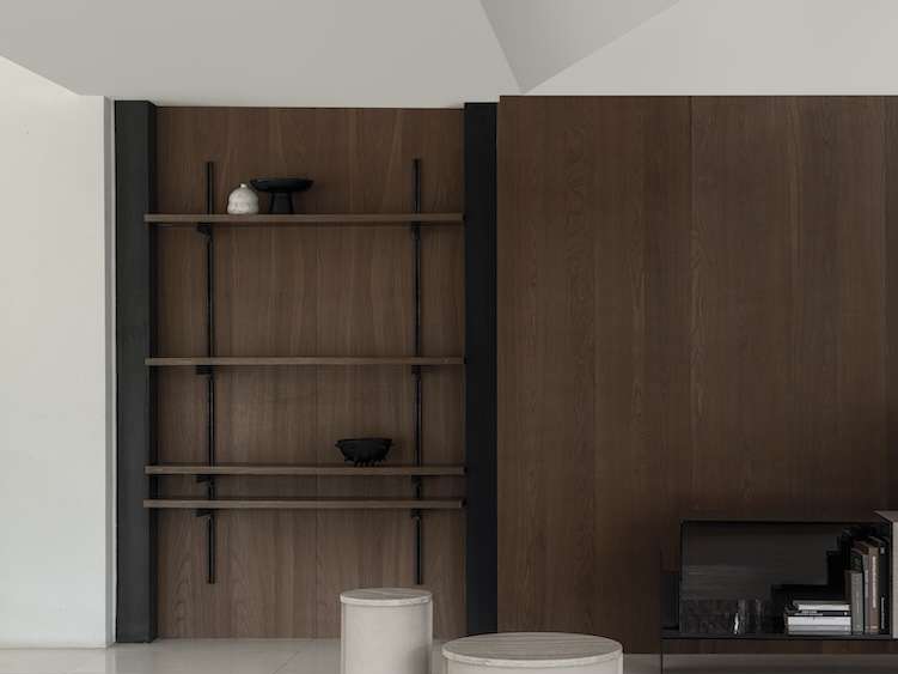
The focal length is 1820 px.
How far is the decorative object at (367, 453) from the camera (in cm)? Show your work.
Edges: (334, 444), (393, 444)
Real size ≈ 27.4 cm
Size in pixels = 393 - 334 = 59 px
Distance from the camera = focal length * real size / size in pixels = 1820 * 27.4 / 59 = 845.2 cm
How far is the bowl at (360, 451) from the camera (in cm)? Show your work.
Edges: (335, 445), (393, 445)
Real size ≈ 27.2 cm
Size in pixels = 393 - 335 = 58 px
Distance from the camera = focal length * real size / size in pixels = 1820 * 27.2 / 58 = 853.5 cm
